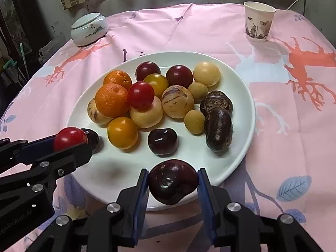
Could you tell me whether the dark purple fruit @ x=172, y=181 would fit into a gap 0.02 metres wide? No
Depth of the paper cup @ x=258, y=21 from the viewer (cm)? The paper cup @ x=258, y=21 sits about 29.1 centimetres away.
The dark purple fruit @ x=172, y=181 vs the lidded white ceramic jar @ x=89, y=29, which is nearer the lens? The dark purple fruit is nearer the lens.
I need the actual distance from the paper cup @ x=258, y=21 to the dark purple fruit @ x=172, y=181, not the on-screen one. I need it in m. 0.361 metres or so.
